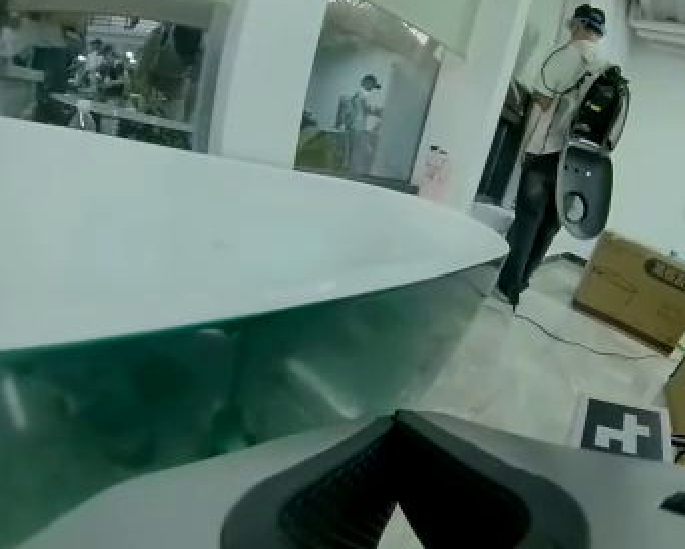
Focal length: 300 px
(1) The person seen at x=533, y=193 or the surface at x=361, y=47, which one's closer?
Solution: surface at x=361, y=47
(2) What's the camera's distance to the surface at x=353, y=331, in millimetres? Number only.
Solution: 231
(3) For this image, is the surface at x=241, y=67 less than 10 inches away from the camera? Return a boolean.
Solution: False
